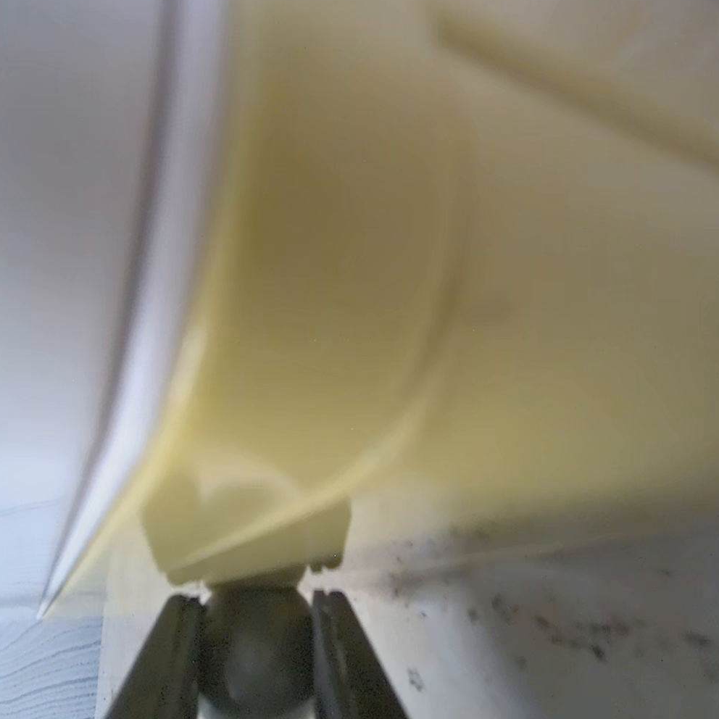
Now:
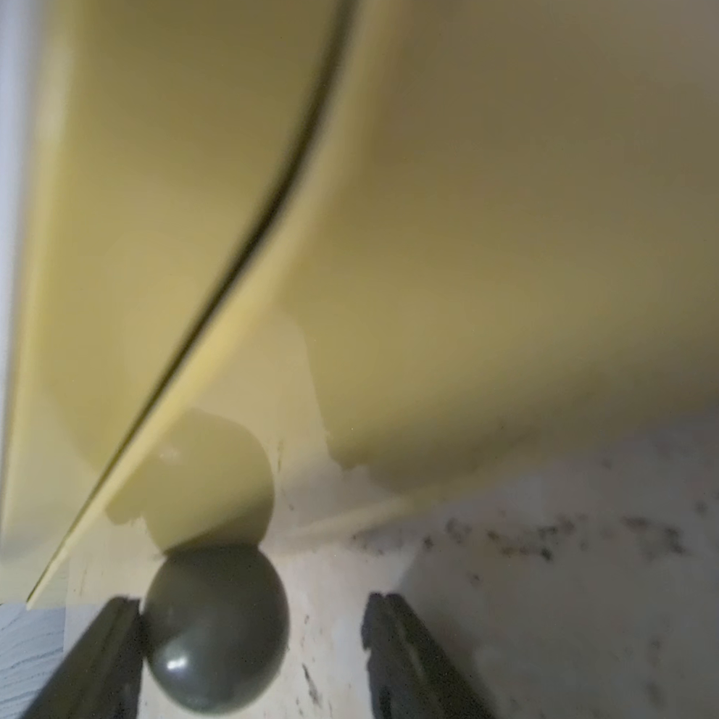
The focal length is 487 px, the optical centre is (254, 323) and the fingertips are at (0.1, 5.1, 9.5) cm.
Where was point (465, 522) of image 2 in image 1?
[513, 601]
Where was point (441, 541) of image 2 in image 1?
[487, 616]
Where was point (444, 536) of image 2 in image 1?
[490, 611]
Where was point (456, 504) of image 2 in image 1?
[504, 579]
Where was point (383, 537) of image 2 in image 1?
[426, 599]
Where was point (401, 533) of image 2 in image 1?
[446, 598]
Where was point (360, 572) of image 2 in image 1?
[401, 630]
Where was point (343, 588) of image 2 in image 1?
[382, 643]
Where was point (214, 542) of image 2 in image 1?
[260, 583]
